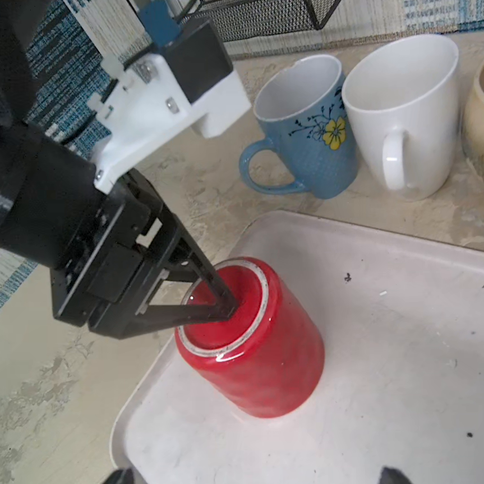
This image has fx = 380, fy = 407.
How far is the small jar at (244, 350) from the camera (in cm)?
23.9
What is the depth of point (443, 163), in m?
0.30
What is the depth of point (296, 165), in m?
0.36
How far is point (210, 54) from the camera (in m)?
0.20
